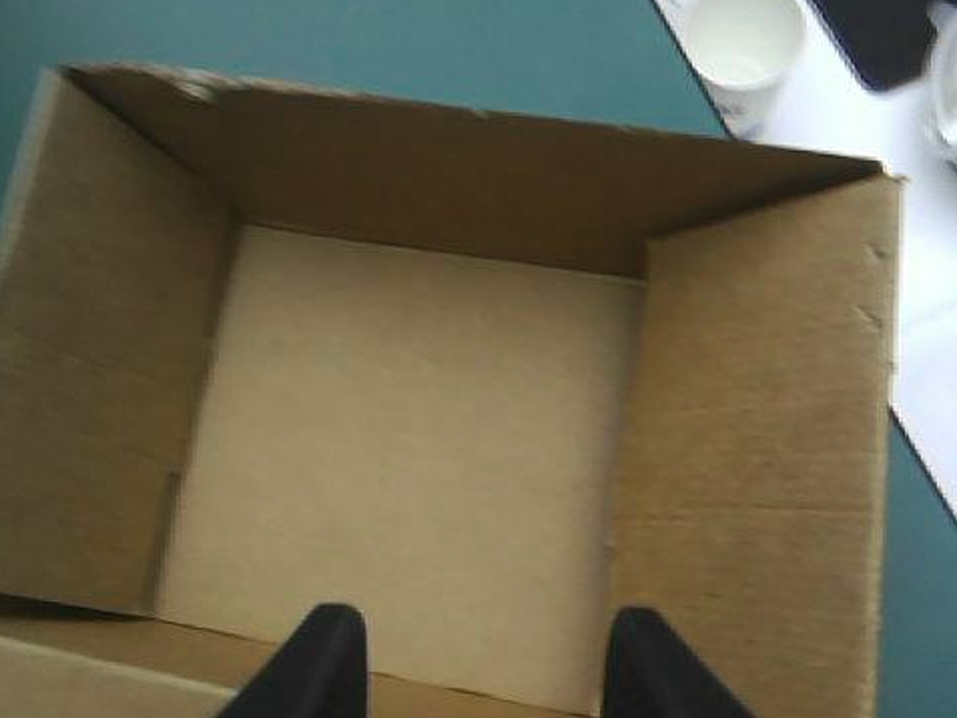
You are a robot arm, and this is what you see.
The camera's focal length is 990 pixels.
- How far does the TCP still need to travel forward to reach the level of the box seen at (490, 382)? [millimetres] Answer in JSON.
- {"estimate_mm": 283}
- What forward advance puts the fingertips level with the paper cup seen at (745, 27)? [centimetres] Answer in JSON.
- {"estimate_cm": 42.0}
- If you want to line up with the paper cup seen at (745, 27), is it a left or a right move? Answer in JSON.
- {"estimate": "right"}
